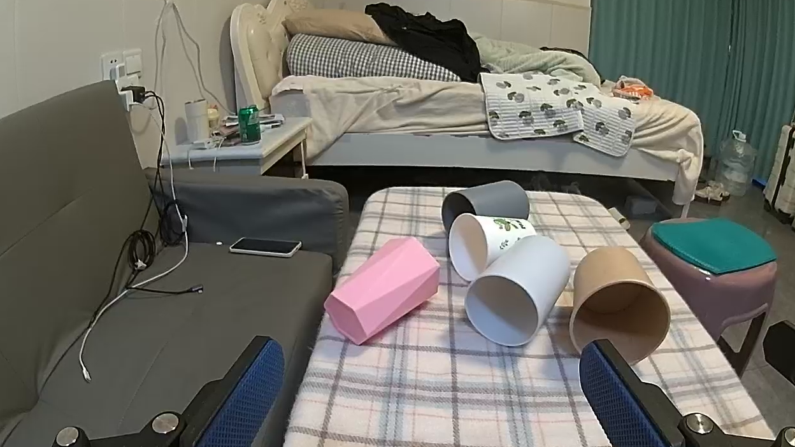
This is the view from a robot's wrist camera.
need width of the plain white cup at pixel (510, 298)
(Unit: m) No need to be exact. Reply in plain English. The span of the plain white cup at pixel (510, 298) from edge to edge is 0.07 meters.
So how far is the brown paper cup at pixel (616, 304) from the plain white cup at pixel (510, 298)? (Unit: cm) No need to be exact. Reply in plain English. The direct distance between the brown paper cup at pixel (616, 304) and the plain white cup at pixel (510, 298) works out to 11 centimeters.
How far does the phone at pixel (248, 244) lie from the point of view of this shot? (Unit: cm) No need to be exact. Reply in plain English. The phone at pixel (248, 244) lies at roughly 86 centimeters from the camera.
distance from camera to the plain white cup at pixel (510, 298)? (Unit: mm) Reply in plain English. The plain white cup at pixel (510, 298) lies at roughly 356 millimeters from the camera.
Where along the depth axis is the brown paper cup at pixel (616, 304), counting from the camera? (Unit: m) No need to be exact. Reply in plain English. Seen from the camera, the brown paper cup at pixel (616, 304) lies at a depth of 0.35 meters.
